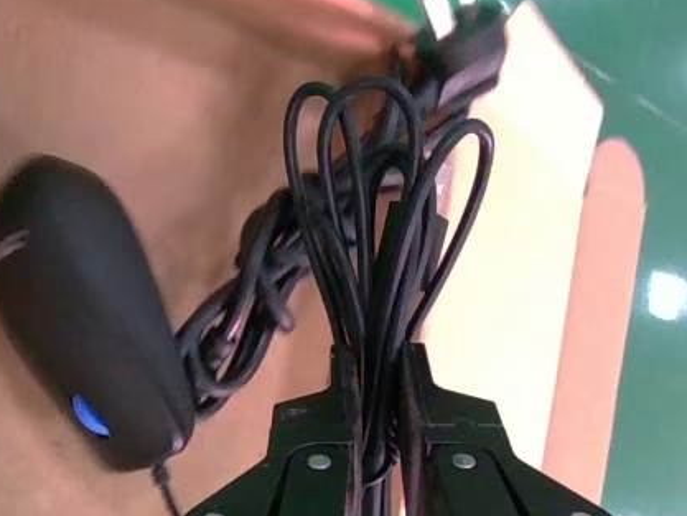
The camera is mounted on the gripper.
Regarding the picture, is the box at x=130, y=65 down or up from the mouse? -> up
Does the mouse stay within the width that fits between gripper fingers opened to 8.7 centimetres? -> yes
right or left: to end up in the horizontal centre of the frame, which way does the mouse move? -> right
